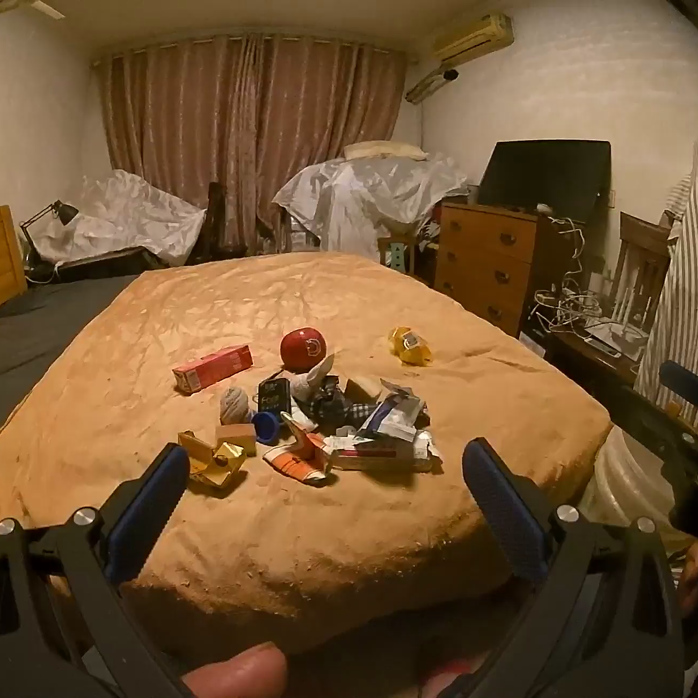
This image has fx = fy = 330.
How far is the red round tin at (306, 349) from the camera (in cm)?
52.0
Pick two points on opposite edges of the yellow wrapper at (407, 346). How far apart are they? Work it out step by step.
True size ≈ 8.2 cm
Edge pixels: (392, 333), (427, 363)
Size in the image = √((427 - 392)² + (363 - 333)²) = 46 px
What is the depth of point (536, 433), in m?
0.377
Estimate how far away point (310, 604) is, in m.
0.194
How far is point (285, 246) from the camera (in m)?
2.335
